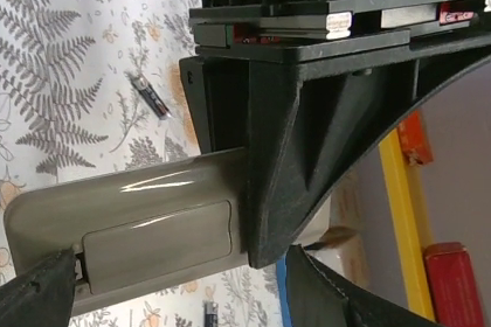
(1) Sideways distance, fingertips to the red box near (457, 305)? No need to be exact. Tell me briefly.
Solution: From here, 11 inches to the right.
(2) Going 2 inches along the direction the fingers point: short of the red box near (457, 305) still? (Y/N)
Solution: Y
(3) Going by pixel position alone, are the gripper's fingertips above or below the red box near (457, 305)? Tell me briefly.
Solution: The gripper's fingertips appear above the red box near (457, 305) in the image.
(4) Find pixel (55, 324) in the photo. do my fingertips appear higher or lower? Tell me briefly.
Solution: The fingertips are higher in the photo.
